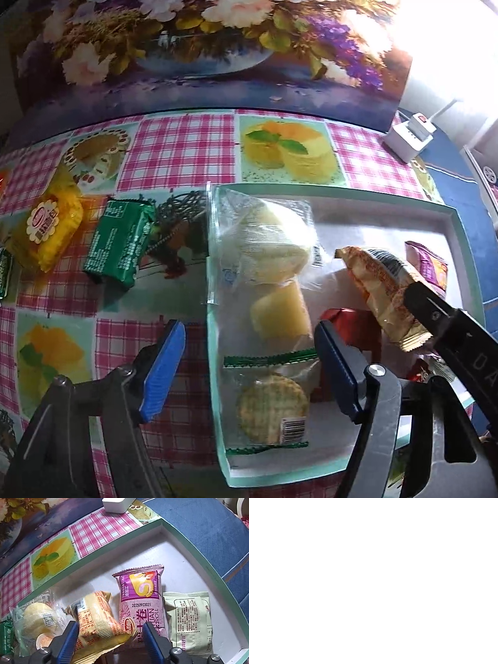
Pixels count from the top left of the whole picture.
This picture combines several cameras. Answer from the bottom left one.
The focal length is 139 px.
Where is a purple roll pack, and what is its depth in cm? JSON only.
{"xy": [140, 604], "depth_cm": 13.7}
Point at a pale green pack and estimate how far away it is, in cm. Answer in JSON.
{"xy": [190, 624], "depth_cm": 12.9}
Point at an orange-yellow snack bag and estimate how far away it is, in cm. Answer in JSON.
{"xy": [97, 626], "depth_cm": 11.6}
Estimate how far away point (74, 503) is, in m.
0.265
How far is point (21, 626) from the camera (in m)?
0.172
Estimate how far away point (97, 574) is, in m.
0.213
